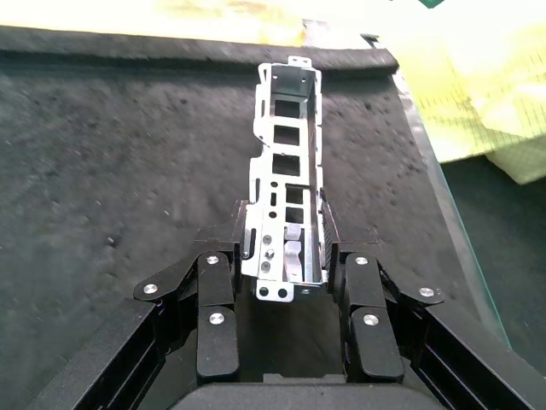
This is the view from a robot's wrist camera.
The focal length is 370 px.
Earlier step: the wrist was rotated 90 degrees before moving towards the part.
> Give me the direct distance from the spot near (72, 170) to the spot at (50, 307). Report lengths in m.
0.067 metres
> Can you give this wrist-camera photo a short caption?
Gripper at a slotted metal bracket
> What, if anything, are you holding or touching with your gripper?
A long silvery metal bracket with rectangular cutouts is between the gripper's fingers.
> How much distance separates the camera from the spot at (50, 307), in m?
0.147 metres
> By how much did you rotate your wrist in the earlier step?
90 degrees
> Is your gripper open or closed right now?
Partly open, around a metal part
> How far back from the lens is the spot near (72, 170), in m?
0.178 metres
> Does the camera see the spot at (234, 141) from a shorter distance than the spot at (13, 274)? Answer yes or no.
no
